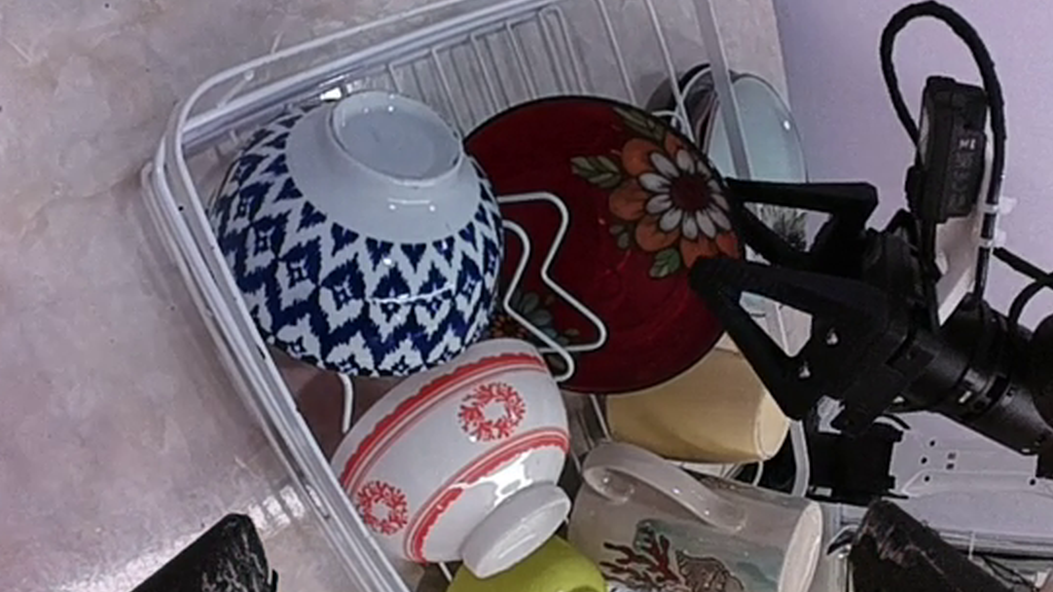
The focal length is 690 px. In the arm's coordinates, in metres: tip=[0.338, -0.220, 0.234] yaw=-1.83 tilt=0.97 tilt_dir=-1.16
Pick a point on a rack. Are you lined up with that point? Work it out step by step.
Rack: pixel (610, 26)
Going straight down, the gripper lands at: (140, 378)
Offset right in the image ~ 0.321 m
Offset up in the image ~ 0.221 m
Image right, in the arm's axes = (cos(yaw), sin(yaw)) = (cos(-1.83), sin(-1.83)) = (-0.256, -0.967)
Image up, in the arm's axes = (-sin(yaw), cos(yaw)) = (0.967, -0.256)
Move = offset right * image right + offset up * image up = 0.321 * (-0.256, -0.967) + 0.221 * (0.967, -0.256) = (0.132, -0.367) m
New position = tip + move = (0.338, -0.220) + (0.132, -0.367) = (0.470, -0.587) m
Distance to move = sqrt(0.132**2 + (-0.367)**2) = 0.390 m
Lined up (within 0.02 m)? 0.390 >= 0.02, so no
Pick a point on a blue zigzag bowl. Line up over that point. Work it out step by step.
Blue zigzag bowl: pixel (355, 217)
Going straight down, the gripper lands at: (140, 378)
Offset right in the image ~ 0.040 m
Offset up in the image ~ 0.060 m
Image right, in the arm's axes = (cos(yaw), sin(yaw)) = (cos(-1.83), sin(-1.83)) = (-0.256, -0.967)
Image up, in the arm's axes = (-sin(yaw), cos(yaw)) = (0.967, -0.256)
Move = offset right * image right + offset up * image up = 0.040 * (-0.256, -0.967) + 0.060 * (0.967, -0.256) = (0.048, -0.054) m
New position = tip + move = (0.338, -0.220) + (0.048, -0.054) = (0.386, -0.274) m
Distance to move = sqrt(0.048**2 + (-0.054)**2) = 0.072 m
Lined up already (within 0.02 m)? 0.072 >= 0.02, so no
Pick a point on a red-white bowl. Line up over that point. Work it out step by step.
Red-white bowl: pixel (450, 466)
Going straight down, the gripper lands at: (140, 378)
Offset right in the image ~ 0.080 m
Offset up in the image ~ -0.025 m
Image right, in the arm's axes = (cos(yaw), sin(yaw)) = (cos(-1.83), sin(-1.83)) = (-0.256, -0.967)
Image up, in the arm's axes = (-sin(yaw), cos(yaw)) = (0.967, -0.256)
Move = offset right * image right + offset up * image up = 0.080 * (-0.256, -0.967) + (-0.025) * (0.967, -0.256) = (-0.045, -0.071) m
New position = tip + move = (0.338, -0.220) + (-0.045, -0.071) = (0.293, -0.291) m
Distance to move = sqrt((-0.045)**2 + (-0.071)**2) = 0.084 m
Lined up already (within 0.02 m)? 0.084 >= 0.02, so no
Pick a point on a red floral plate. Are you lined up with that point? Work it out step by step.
Red floral plate: pixel (639, 191)
Going straight down, the gripper lands at: (140, 378)
Offset right in the image ~ 0.188 m
Offset up in the image ~ 0.078 m
Image right, in the arm's axes = (cos(yaw), sin(yaw)) = (cos(-1.83), sin(-1.83)) = (-0.256, -0.967)
Image up, in the arm's axes = (-sin(yaw), cos(yaw)) = (0.967, -0.256)
Move = offset right * image right + offset up * image up = 0.188 * (-0.256, -0.967) + 0.078 * (0.967, -0.256) = (0.027, -0.202) m
New position = tip + move = (0.338, -0.220) + (0.027, -0.202) = (0.365, -0.422) m
Distance to move = sqrt(0.027**2 + (-0.202)**2) = 0.204 m
Lined up (within 0.02 m)? 0.204 >= 0.02, so no
